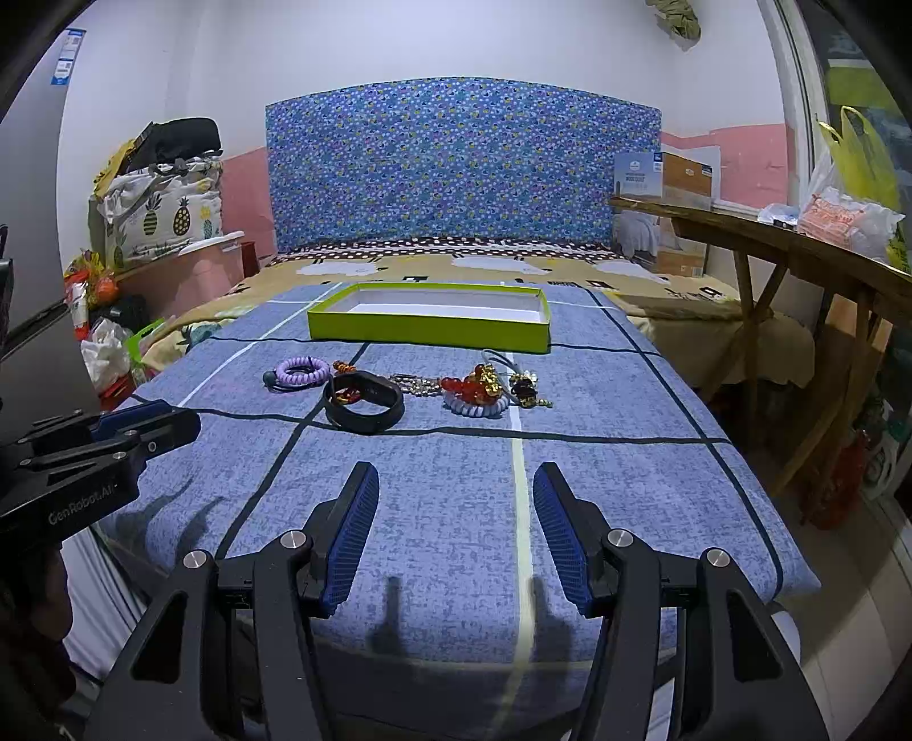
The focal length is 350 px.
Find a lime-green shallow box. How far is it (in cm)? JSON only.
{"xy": [432, 304], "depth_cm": 50.9}
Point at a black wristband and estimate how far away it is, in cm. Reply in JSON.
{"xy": [375, 389], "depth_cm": 27.7}
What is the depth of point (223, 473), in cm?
19.4
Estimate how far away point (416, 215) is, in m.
1.495
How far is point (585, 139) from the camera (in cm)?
128.6
